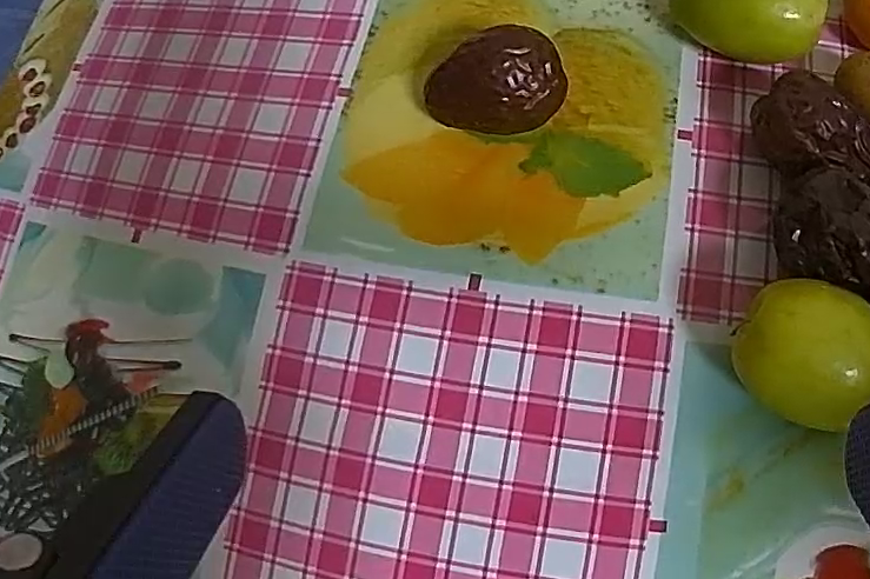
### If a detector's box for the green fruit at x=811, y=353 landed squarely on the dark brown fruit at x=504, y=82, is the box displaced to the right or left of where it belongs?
left

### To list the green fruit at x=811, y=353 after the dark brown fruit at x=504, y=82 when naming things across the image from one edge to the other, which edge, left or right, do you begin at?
left

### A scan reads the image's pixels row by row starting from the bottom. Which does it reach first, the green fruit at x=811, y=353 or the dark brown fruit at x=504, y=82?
the green fruit

